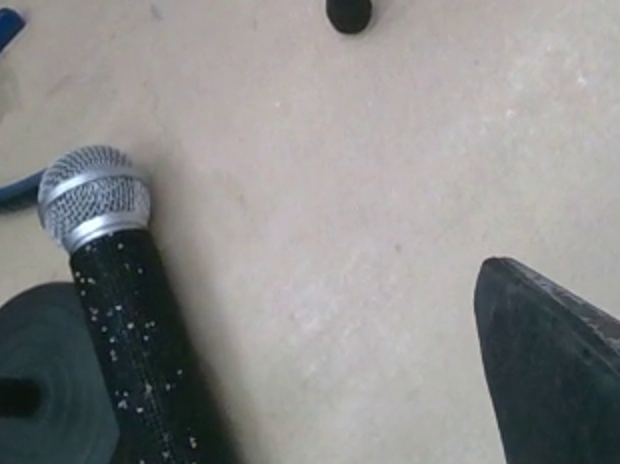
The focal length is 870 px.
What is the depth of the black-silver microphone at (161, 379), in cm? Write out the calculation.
True size ≈ 3.7 cm
Endpoints: (110, 397), (199, 367)
Size in the image = √((199 − 110)² + (397 − 367)²) = 94 px
Distance = focal length × true size ÷ size in the image = 870 × 3.7 ÷ 94 = 34.2 cm
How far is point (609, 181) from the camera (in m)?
0.311
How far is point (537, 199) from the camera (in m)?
0.322
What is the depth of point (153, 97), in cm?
43.2
